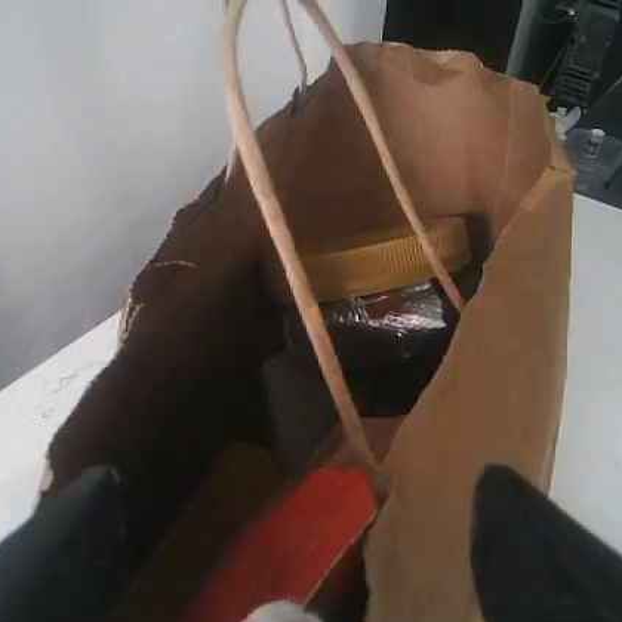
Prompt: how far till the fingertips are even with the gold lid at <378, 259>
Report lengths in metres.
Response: About 0.178 m.

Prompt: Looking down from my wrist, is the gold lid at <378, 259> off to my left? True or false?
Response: false

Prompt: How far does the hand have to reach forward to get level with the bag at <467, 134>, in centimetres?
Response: 23.0 cm ahead.

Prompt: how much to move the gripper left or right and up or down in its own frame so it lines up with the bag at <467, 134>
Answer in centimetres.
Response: Move 7.5 cm to the right and 3.7 cm up.

